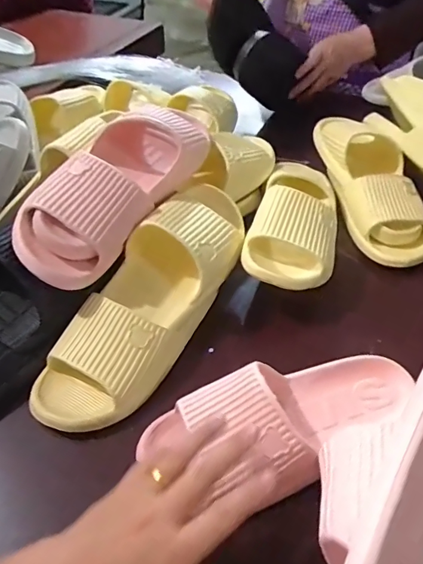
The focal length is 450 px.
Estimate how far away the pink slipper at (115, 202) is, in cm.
48.2
